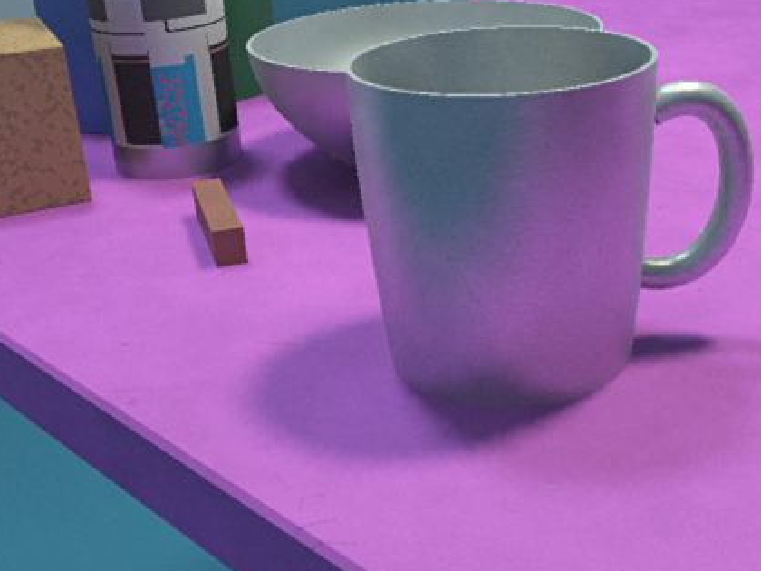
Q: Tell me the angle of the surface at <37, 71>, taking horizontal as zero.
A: 90 degrees.
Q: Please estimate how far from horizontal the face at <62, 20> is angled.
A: 90 degrees.
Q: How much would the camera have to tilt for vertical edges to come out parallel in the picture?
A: 23 degrees.
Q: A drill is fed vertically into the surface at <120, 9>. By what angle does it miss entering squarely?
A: 90 degrees.
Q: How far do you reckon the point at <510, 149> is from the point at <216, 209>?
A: 19 cm.
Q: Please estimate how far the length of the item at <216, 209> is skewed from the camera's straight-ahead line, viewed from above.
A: 13 degrees.
